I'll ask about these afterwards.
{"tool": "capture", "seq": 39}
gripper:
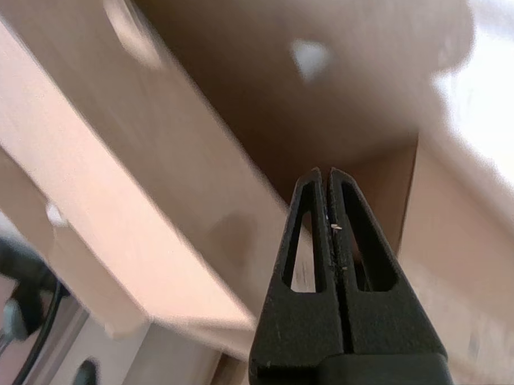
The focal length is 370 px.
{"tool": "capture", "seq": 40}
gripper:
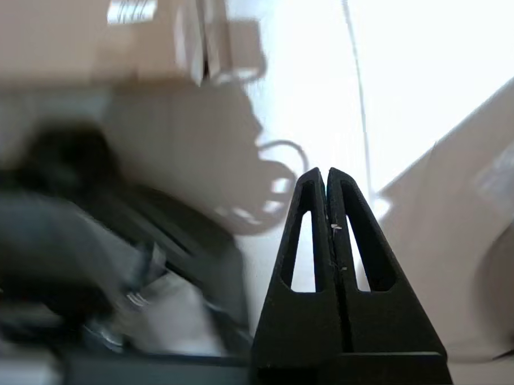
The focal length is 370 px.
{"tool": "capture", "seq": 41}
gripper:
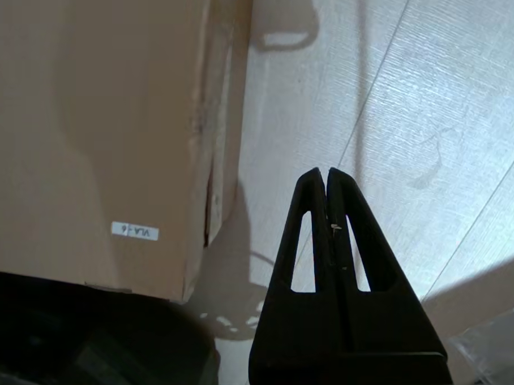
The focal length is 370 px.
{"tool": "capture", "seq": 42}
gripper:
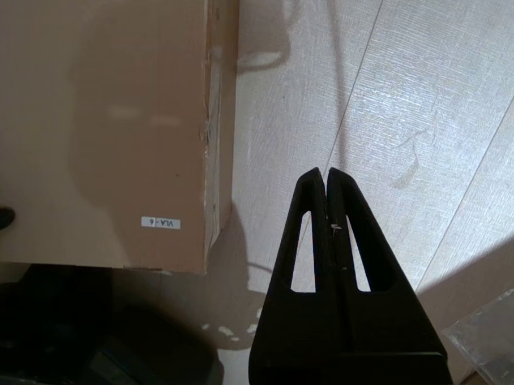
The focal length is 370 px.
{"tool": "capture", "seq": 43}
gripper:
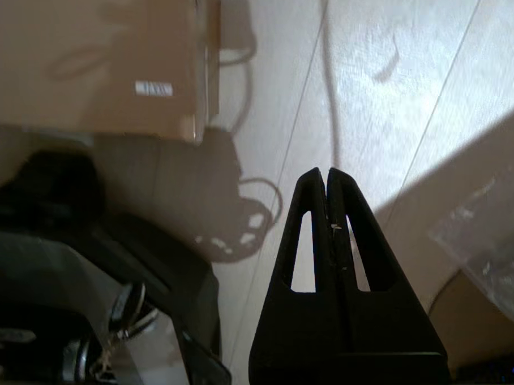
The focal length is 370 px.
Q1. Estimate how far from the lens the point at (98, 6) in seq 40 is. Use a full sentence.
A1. From the lens, the point at (98, 6) in seq 40 is about 36.2 centimeters away.

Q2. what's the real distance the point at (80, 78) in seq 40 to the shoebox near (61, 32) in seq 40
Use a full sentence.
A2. A string stretched from the point at (80, 78) in seq 40 to the shoebox near (61, 32) in seq 40 would measure 4.5 centimeters.

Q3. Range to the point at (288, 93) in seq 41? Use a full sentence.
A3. Judging by eye, the point at (288, 93) in seq 41 is 43.1 centimeters from the camera.

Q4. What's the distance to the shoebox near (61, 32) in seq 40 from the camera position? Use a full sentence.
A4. The distance between the camera and the shoebox near (61, 32) in seq 40 comes out to 37.5 centimeters.

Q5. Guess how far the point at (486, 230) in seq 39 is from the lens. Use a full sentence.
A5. The distance between the lens and the point at (486, 230) in seq 39 is 21.1 centimeters.

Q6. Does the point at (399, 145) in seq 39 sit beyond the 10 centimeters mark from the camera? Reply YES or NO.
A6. YES

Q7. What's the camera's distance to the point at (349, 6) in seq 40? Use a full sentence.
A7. Measured from the camera, the point at (349, 6) in seq 40 is 46.2 centimeters away.

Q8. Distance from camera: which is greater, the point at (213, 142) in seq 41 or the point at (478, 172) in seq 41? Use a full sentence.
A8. As for the point at (213, 142) in seq 41 and the point at (478, 172) in seq 41, the farther away is the point at (478, 172) in seq 41.

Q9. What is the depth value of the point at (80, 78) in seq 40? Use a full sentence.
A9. The depth of the point at (80, 78) in seq 40 is 38.3 centimeters.

